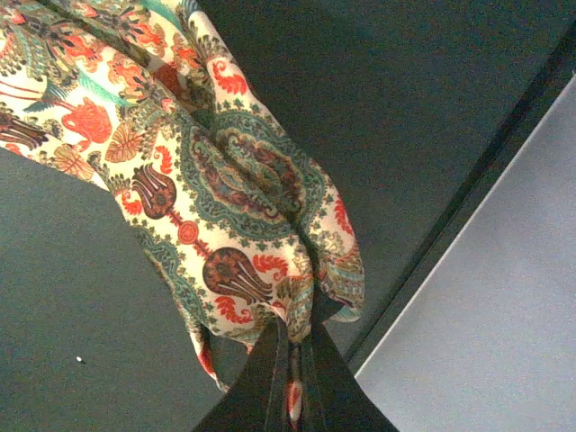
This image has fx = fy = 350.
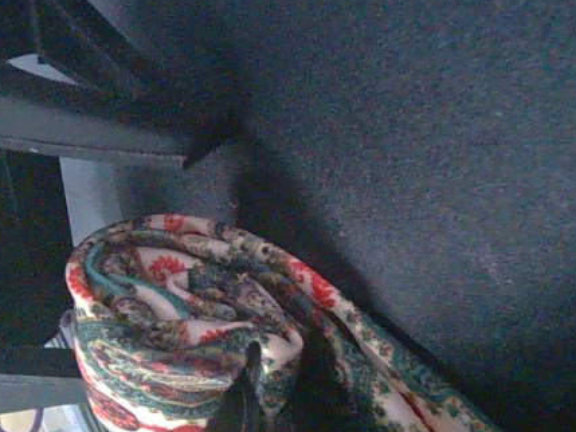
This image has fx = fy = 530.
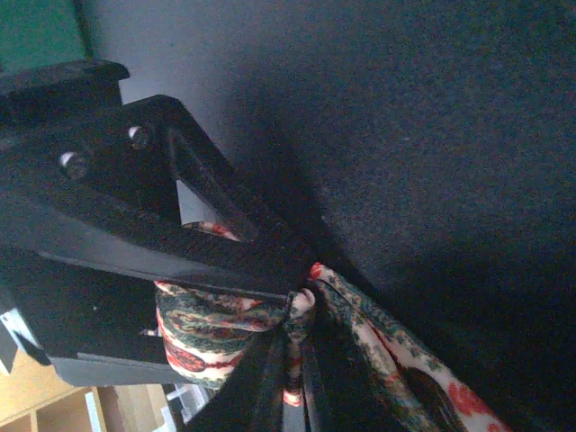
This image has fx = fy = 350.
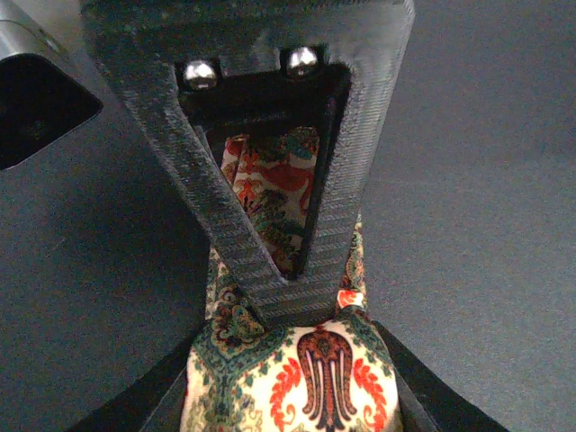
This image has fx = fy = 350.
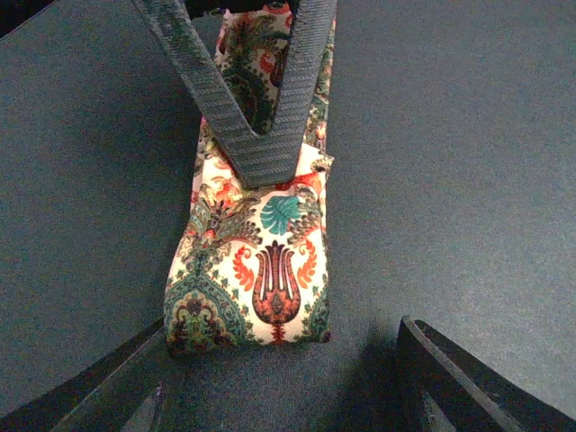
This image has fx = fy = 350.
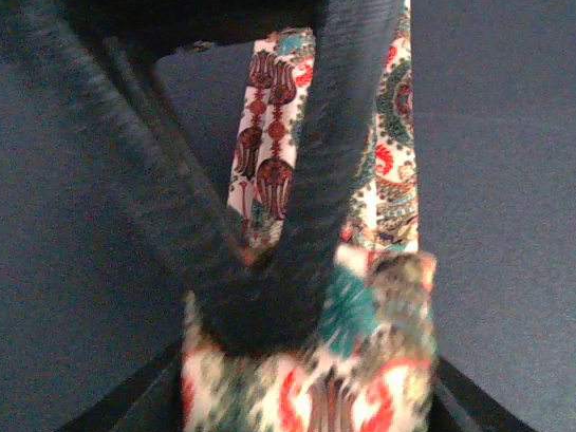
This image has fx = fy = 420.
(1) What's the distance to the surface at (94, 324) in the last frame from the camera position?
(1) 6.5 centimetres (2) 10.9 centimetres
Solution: (2) 10.9 centimetres
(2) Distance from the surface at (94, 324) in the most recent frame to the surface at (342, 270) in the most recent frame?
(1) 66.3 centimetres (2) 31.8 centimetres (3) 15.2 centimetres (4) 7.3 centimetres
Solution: (4) 7.3 centimetres
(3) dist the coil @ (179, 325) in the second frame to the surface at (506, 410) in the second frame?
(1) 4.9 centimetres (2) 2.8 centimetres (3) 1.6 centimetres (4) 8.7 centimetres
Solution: (1) 4.9 centimetres
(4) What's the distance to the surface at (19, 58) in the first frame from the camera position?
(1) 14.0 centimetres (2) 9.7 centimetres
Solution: (2) 9.7 centimetres
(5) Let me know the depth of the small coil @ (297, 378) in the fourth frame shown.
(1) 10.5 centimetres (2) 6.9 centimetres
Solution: (2) 6.9 centimetres
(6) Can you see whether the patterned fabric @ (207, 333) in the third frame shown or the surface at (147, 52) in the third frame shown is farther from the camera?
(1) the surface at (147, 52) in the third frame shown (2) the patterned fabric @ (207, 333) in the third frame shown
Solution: (1) the surface at (147, 52) in the third frame shown
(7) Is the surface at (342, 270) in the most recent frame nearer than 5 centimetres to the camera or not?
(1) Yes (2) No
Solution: (2) No
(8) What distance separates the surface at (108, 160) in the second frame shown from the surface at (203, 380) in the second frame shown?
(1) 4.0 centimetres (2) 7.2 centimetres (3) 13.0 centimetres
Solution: (1) 4.0 centimetres
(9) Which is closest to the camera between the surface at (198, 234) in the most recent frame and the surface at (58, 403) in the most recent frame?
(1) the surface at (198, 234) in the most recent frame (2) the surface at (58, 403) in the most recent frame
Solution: (1) the surface at (198, 234) in the most recent frame
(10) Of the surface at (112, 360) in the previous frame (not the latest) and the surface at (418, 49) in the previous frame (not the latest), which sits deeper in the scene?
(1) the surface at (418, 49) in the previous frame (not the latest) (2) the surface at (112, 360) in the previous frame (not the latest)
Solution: (1) the surface at (418, 49) in the previous frame (not the latest)
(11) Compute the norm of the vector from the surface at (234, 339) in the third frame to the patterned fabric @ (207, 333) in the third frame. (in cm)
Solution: 0.7 centimetres
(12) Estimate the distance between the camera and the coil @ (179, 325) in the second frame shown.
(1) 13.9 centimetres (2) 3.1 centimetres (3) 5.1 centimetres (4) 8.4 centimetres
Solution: (4) 8.4 centimetres
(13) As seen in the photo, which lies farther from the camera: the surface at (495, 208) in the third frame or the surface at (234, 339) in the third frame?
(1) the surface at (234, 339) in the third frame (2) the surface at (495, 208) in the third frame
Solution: (1) the surface at (234, 339) in the third frame
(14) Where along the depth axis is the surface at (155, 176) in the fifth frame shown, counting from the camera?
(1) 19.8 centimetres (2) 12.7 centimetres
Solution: (2) 12.7 centimetres
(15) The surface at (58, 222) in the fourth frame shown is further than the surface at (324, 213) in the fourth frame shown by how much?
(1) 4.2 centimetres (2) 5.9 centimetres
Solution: (1) 4.2 centimetres
